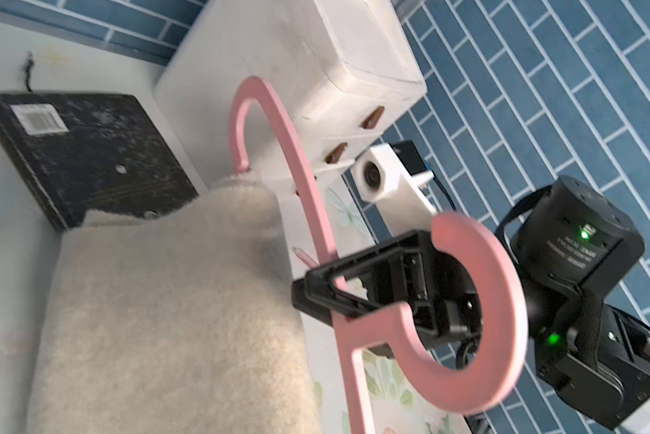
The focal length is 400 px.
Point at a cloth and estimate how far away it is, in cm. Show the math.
Position in the image: (173, 382)
Endpoints: (36, 369), (308, 369)
Apparent size = 308 − 36 = 272 px
Real size ≈ 19.9 cm
Depth = focal length × real size ÷ apparent size = 400 × 19.9 ÷ 272 = 29.3 cm
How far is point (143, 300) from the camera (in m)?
0.296
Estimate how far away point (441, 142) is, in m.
0.789
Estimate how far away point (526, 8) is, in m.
0.685
